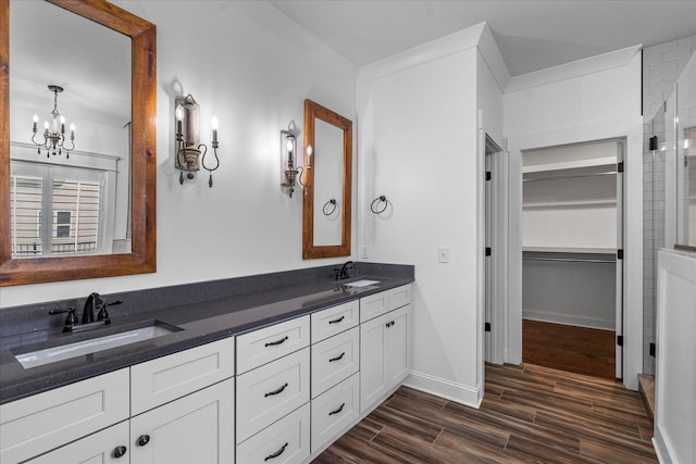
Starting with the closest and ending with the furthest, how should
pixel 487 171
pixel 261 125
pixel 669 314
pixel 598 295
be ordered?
pixel 669 314
pixel 261 125
pixel 487 171
pixel 598 295

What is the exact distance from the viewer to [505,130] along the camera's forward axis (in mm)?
3580

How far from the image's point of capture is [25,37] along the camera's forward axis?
142cm

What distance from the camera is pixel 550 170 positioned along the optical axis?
4938 millimetres

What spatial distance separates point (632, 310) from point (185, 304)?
3.40 meters

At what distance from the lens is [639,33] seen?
2.72m

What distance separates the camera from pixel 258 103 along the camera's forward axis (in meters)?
2.39

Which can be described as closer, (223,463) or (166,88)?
(223,463)

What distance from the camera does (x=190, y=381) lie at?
53.1 inches

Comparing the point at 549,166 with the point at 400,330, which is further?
the point at 549,166

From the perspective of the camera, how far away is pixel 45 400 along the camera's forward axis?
99cm

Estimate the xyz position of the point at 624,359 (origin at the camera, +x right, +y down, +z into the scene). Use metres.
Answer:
(2.34, 1.07, 3.02)

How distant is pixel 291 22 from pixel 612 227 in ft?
15.0

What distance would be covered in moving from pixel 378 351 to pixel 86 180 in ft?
6.54

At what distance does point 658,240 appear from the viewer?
9.42ft

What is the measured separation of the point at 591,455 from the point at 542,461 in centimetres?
32

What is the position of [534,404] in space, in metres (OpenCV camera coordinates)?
(1.39, 1.29, 2.67)

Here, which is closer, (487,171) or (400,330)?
(400,330)

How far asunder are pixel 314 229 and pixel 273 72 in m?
1.18

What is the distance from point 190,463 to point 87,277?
0.90 metres

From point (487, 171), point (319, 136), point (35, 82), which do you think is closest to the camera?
point (35, 82)

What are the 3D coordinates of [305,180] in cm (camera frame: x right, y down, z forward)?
(-33, -39, 271)

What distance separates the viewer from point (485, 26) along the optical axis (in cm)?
262
